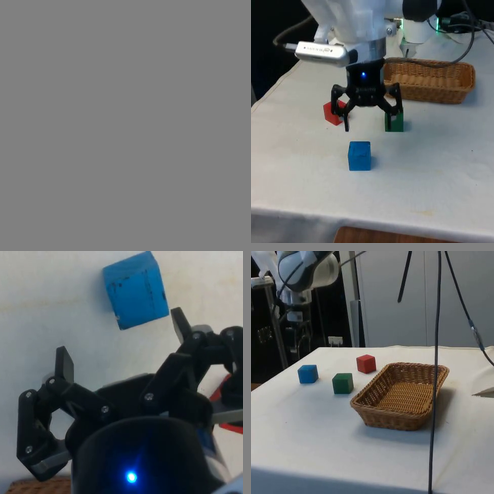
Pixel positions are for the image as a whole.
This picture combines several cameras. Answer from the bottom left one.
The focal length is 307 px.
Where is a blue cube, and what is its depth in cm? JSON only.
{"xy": [135, 289], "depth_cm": 27.8}
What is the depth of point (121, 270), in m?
0.29
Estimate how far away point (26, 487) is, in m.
0.50
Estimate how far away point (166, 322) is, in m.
0.35
